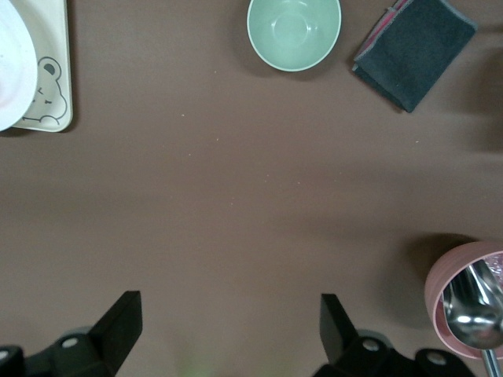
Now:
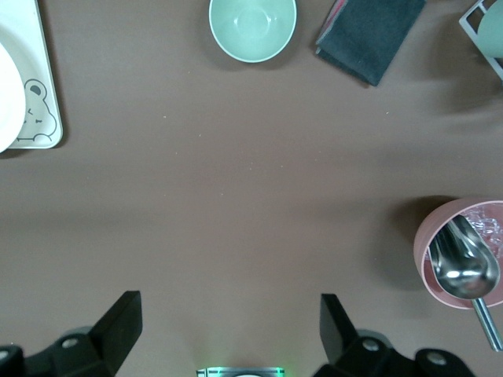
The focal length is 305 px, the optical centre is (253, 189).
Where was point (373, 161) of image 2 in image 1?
[395, 190]
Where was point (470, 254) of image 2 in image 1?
[485, 300]
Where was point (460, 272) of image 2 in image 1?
[472, 318]
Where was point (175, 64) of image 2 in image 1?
[202, 61]
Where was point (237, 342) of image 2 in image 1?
[225, 359]
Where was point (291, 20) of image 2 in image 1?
[332, 32]
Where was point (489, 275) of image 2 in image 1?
[502, 326]
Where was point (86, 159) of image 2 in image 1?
[93, 148]
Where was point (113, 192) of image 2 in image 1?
[117, 187]
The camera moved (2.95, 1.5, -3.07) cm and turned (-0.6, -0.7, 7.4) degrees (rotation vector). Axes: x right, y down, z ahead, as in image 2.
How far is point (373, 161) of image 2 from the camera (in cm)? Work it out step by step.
Same point in image 1: (395, 190)
Lens distortion: small
Without the rotation = (395, 190) rotated by (0.6, 0.7, -7.4) degrees = (398, 168)
Parallax in x = 398 - 373 = 25 px
Pixels from centre = 398 - 253 = 145 px
Depth = (focal length * move right - pixels from centre * move ahead) / parallax = (305 * 2.95 - 145 * (-3.07)) / 25 = (899.75 - (-445.15)) / 25 = 1344.9 / 25 = 53.8 cm
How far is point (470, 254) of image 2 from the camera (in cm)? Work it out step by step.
Same point in image 1: (485, 300)
Lens distortion: small
Without the rotation = (485, 300) rotated by (0.6, 0.7, -7.4) degrees = (502, 266)
Parallax in x = 502 - 470 = 32 px
Pixels from centre = 502 - 253 = 249 px
Depth = (focal length * move right - pixels from centre * move ahead) / parallax = (305 * 2.95 - 249 * (-3.07)) / 32 = (899.75 - (-764.43)) / 32 = 1664.18 / 32 = 52.0 cm
